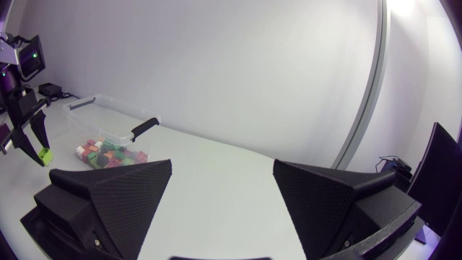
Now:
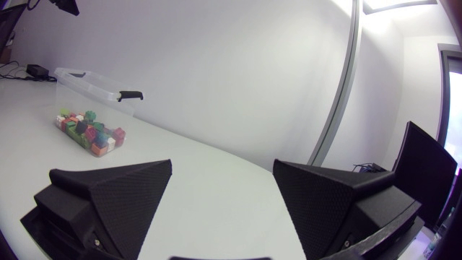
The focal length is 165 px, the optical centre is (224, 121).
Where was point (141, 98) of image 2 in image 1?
[157, 124]
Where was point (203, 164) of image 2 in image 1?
[229, 174]
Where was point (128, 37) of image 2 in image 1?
[137, 43]
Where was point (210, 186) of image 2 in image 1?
[236, 203]
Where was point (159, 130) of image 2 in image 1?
[183, 137]
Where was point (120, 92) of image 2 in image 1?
[133, 131]
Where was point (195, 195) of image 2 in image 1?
[221, 216]
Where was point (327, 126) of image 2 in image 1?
[356, 127]
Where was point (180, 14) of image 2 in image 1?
[188, 10]
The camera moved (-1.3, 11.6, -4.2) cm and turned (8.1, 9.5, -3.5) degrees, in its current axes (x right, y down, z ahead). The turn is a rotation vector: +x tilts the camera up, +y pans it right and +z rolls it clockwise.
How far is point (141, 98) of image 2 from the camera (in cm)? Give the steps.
Match in image 1: (157, 124)
Lens distortion: too large to triangulate
Depth by eye ≈ 41.5 cm
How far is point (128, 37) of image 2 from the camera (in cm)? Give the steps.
Match in image 1: (137, 43)
Lens distortion: too large to triangulate
Depth by eye ≈ 66.9 cm
